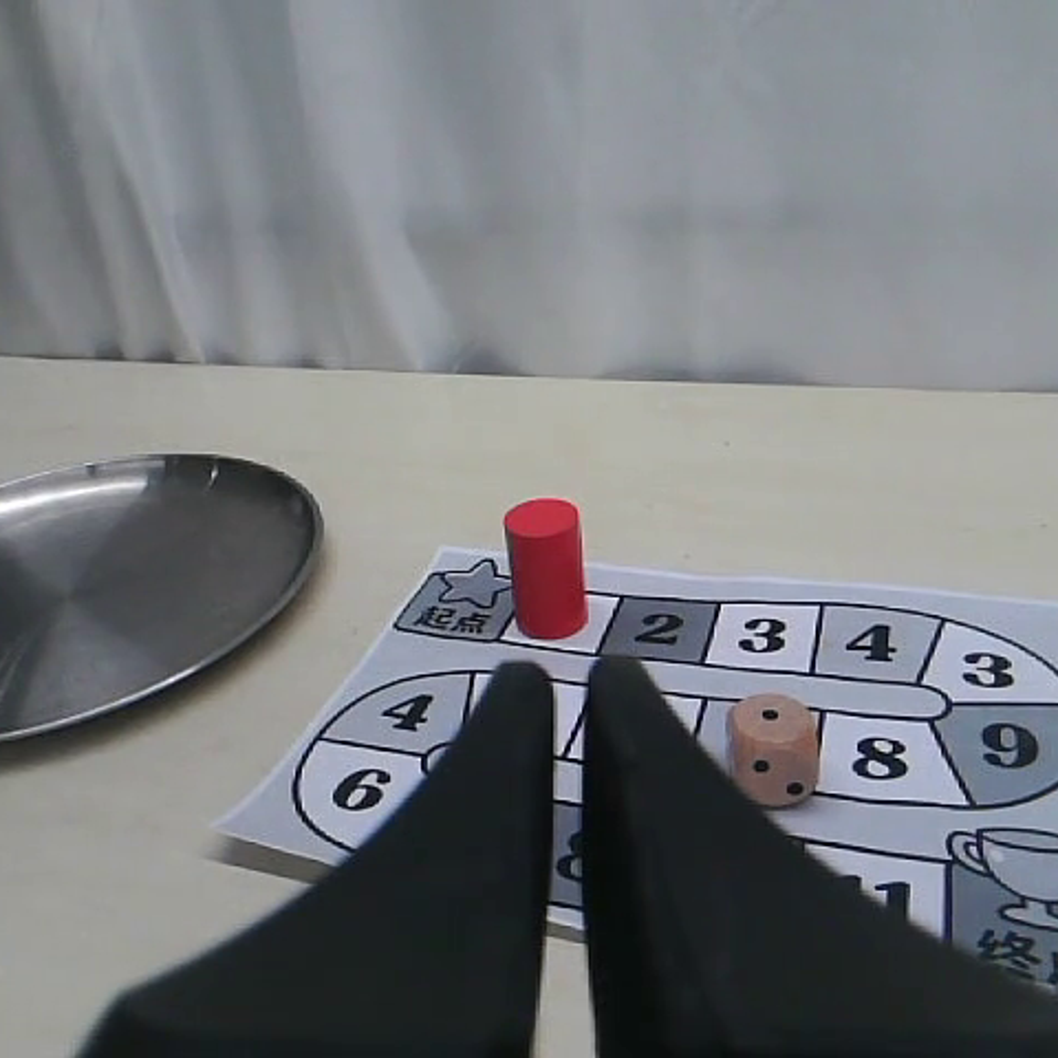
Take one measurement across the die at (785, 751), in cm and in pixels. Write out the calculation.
True span ≈ 3.3 cm
Endpoints: (726, 751), (818, 751)
Span in the image = 818 - 726 = 92 px
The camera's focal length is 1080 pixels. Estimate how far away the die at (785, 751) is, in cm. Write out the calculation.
Depth = focal length * true span / span in the image = 1080 * 3.3 / 92 = 38.7 cm
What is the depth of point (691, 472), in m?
0.621
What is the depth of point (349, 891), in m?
0.070
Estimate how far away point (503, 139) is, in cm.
71.3
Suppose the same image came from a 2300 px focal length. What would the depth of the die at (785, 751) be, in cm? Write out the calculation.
Depth = focal length * true span / span in the image = 2300 * 3.3 / 92 = 82.5 cm
